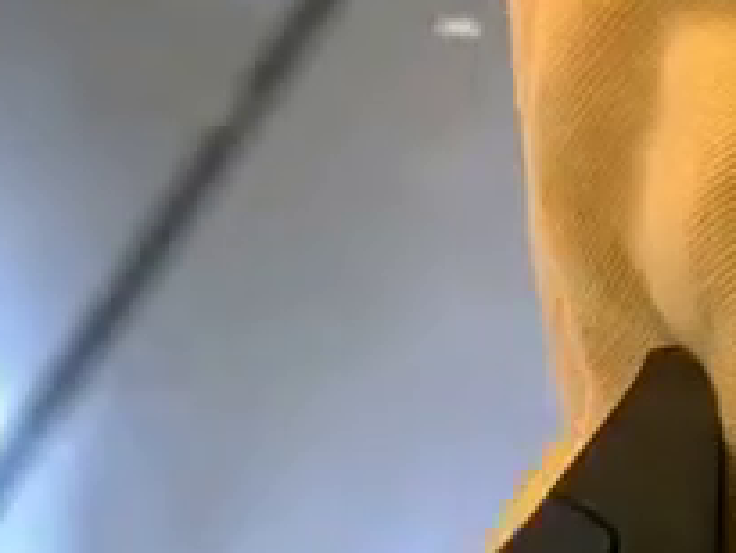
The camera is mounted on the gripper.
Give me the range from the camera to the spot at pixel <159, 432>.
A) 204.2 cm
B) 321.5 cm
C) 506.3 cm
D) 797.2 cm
A

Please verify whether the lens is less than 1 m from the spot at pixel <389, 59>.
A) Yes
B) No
B

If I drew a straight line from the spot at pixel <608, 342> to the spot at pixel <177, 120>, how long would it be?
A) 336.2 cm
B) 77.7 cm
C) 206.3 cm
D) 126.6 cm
C

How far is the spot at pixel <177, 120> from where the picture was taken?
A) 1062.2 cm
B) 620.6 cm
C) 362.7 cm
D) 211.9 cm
D

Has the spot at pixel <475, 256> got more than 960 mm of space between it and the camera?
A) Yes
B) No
A

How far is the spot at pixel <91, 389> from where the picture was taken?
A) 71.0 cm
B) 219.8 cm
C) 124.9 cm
B

